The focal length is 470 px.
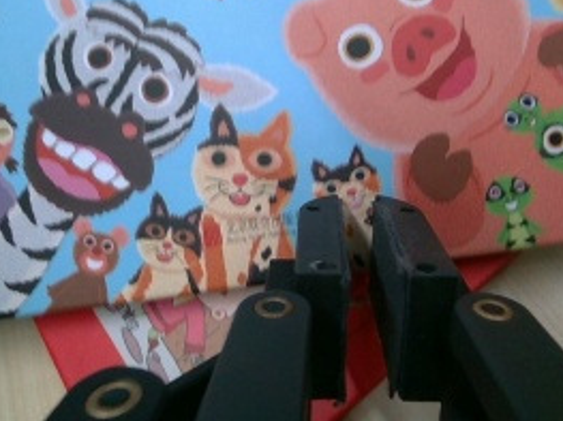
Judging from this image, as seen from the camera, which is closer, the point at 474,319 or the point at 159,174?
the point at 474,319

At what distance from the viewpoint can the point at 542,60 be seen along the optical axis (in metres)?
0.086

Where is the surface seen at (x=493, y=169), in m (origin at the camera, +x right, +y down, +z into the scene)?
(0.042, -0.008, 0.090)

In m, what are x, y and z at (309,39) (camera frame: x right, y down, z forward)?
(0.006, -0.034, 0.091)

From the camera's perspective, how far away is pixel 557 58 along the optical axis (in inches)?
3.38

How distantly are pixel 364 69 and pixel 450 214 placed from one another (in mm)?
34

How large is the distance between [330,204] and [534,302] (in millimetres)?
64

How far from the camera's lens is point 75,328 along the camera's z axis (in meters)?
0.108

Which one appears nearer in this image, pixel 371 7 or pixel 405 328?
pixel 405 328

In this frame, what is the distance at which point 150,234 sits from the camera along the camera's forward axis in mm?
101

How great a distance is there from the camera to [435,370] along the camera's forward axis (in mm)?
70

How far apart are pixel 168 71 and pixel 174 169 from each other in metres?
0.020

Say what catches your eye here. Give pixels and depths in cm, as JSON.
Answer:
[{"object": "cover", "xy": [285, 71], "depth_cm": 9.3}, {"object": "red book", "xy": [125, 342], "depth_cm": 10.4}]

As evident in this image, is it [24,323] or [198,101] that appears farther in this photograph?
[24,323]

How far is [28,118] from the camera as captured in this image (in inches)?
3.89

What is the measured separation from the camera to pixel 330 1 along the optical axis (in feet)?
0.295

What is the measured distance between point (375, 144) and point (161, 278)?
0.053 m

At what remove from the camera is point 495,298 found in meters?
0.065
